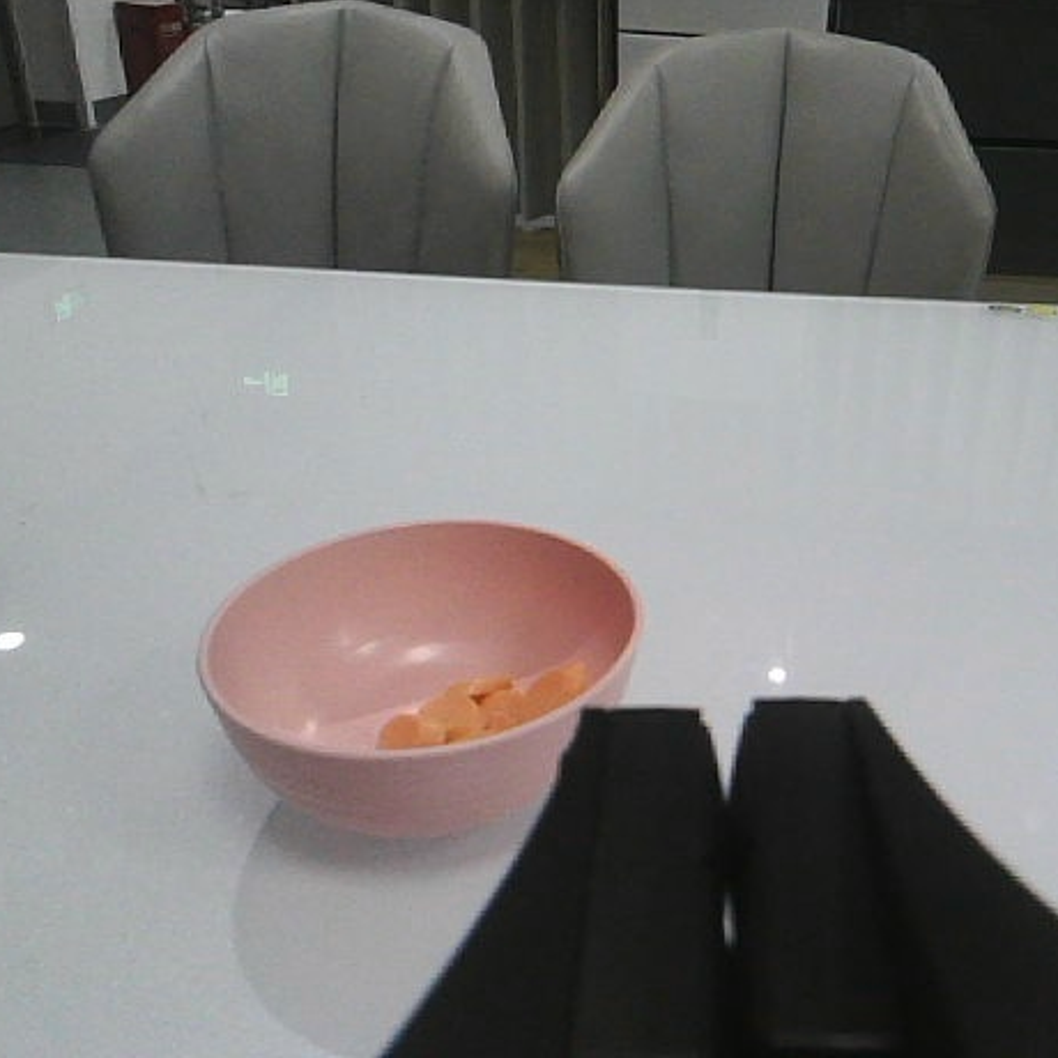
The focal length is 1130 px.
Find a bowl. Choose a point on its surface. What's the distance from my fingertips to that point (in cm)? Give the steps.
Where the fingertips would meet: pixel (728, 790), depth ≈ 11.7 cm
Bowl: pixel (362, 626), depth ≈ 38.0 cm
Ahead = object depth - fingertip depth = 38.0 - 11.7 = 26.3 cm
Right of the fingertips ≈ -11.6 cm
Down from the fingertips ≈ 1.7 cm
Straight-line distance = sqrt(ahead^2 + right^2 + down^2) = sqrt(26.3^2 + (-11.6)^2 + 1.7^2) = 28.8 cm
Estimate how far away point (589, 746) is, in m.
0.10
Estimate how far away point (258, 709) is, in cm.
34.4
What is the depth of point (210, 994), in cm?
29.9
